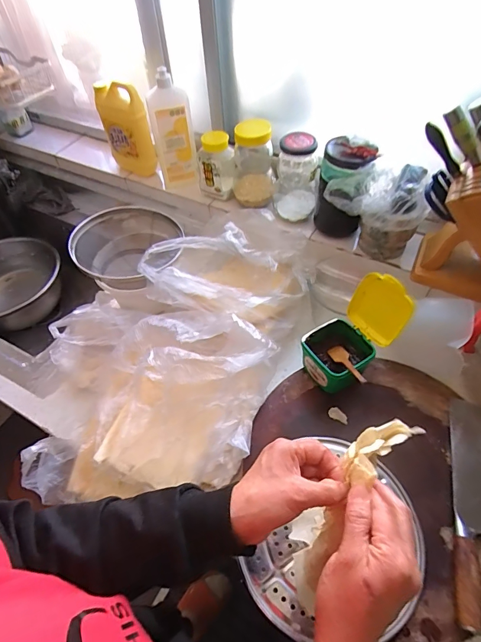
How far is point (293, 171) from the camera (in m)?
0.73
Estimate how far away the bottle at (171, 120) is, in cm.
83.2
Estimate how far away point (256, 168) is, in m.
0.75
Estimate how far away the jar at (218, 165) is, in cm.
83.4
